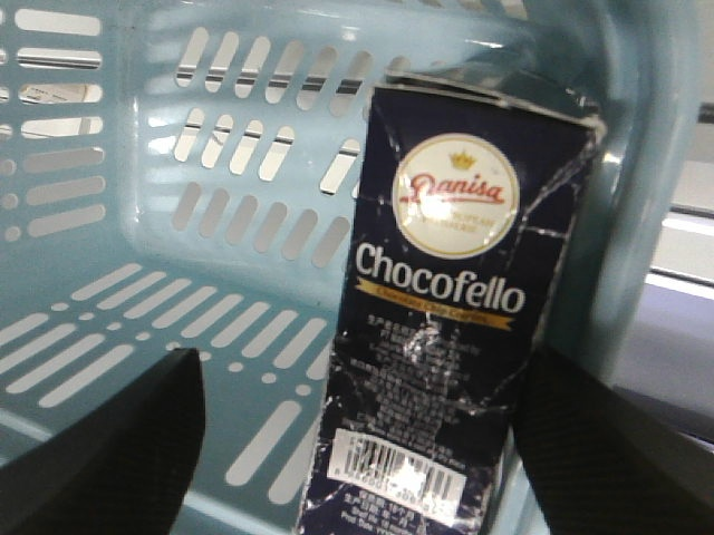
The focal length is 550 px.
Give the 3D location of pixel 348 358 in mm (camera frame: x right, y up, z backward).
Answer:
(-2, -24, -123)

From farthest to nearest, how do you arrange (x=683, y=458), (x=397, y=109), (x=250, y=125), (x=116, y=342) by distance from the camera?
(x=250, y=125) → (x=116, y=342) → (x=397, y=109) → (x=683, y=458)

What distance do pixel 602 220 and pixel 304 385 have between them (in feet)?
0.524

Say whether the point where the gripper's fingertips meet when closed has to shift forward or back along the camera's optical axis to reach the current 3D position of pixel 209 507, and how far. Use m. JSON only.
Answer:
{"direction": "forward", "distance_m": 0.062}

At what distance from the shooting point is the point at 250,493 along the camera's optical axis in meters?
0.187

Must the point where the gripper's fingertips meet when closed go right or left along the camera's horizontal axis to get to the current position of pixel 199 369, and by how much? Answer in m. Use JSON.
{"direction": "left", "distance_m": 0.033}

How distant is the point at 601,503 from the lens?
0.083 m

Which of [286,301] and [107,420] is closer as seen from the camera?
[107,420]

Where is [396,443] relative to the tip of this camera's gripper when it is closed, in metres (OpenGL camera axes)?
(0.009, -0.013, -0.004)

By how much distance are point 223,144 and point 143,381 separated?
211mm

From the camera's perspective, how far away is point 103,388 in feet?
0.738

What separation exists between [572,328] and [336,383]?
53mm

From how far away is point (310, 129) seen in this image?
269 millimetres

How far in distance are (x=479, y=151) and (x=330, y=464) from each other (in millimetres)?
81

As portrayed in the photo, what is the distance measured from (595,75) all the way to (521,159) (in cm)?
3.3

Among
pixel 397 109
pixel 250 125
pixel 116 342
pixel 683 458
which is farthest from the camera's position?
pixel 250 125

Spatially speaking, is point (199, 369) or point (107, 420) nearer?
point (107, 420)

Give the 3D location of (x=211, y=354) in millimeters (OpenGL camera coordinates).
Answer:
(-66, -47, -251)

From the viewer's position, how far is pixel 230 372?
24.1cm

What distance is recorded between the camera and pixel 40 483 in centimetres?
6.9

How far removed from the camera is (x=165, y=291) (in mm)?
294

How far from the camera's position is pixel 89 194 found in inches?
11.82

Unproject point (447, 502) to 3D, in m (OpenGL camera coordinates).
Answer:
(0.020, -0.056, -0.122)

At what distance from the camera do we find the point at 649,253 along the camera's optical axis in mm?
102

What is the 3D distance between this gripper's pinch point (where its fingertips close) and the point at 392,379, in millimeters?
8

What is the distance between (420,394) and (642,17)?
0.271 ft

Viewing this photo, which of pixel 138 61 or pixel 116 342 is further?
pixel 138 61
